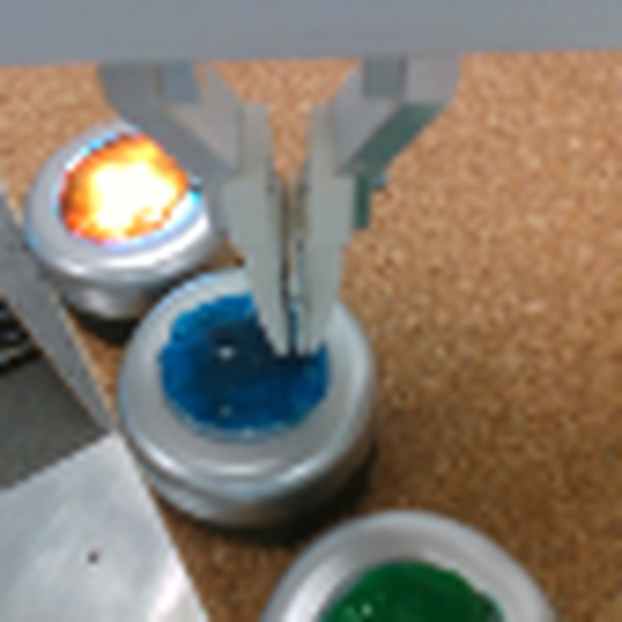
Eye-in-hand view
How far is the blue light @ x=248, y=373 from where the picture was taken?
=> 19.4 centimeters
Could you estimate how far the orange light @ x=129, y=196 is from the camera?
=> 23.3 centimeters
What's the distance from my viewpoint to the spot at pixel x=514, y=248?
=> 26.5 centimeters
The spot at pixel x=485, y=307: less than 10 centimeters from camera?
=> nope
